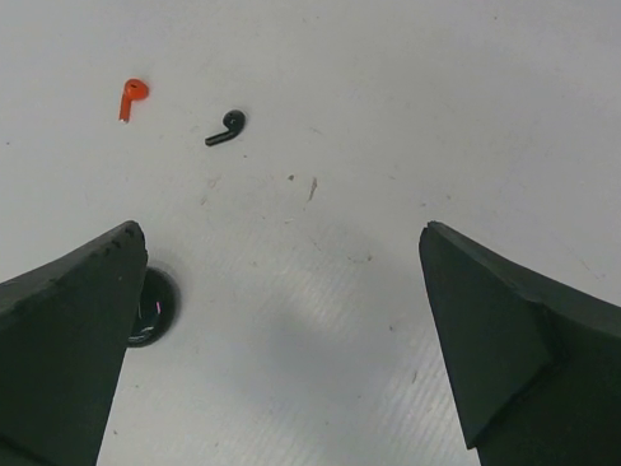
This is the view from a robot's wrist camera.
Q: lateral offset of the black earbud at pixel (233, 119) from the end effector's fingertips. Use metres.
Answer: Roughly 0.036 metres to the left.
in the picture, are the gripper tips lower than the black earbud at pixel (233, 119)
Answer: Yes.
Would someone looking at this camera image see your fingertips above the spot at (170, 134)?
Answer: No.
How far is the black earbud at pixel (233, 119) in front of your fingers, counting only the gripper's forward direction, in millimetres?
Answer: About 162 millimetres, forward only.
